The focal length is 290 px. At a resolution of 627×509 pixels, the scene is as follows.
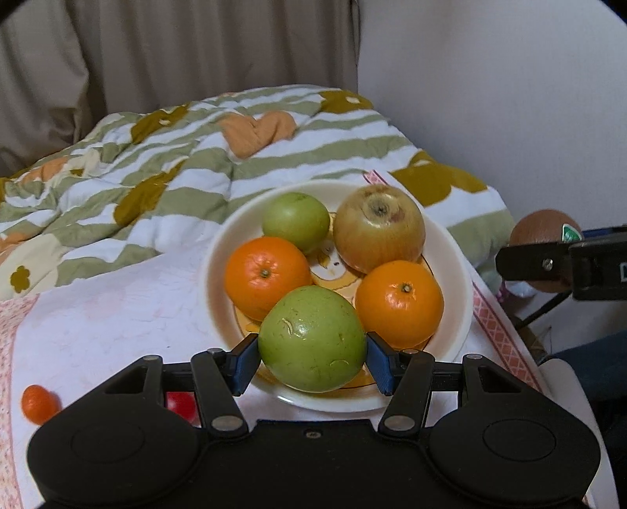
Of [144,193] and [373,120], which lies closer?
[144,193]

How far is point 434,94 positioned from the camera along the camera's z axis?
2.366 feet

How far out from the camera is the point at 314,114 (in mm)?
797

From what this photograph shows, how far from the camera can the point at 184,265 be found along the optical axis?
9.79 inches

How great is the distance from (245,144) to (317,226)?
564 millimetres

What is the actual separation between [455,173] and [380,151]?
0.256 m

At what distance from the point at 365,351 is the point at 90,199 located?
30.22 inches

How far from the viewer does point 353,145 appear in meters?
0.682

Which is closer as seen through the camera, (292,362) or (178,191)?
(292,362)

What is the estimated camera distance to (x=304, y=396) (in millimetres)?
150

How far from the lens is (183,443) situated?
0.050m

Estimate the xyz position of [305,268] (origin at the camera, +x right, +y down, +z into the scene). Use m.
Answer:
(-0.005, -0.003, 0.192)

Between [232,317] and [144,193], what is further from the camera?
[144,193]

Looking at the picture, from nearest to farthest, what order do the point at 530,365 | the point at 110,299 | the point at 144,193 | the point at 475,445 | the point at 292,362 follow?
1. the point at 475,445
2. the point at 292,362
3. the point at 530,365
4. the point at 110,299
5. the point at 144,193

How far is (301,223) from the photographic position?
0.692 feet

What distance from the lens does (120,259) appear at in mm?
432

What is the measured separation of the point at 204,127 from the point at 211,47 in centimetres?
49.4

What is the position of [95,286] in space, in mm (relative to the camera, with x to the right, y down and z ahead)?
(-227, 13, 243)

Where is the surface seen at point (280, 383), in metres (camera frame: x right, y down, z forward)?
(-0.019, 0.062, 0.156)

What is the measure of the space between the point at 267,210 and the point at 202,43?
113.9 cm

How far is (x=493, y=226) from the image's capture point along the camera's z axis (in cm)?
43.0

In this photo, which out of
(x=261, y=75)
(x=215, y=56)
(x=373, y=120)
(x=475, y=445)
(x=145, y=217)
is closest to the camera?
(x=475, y=445)

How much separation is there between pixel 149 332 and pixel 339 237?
0.168m
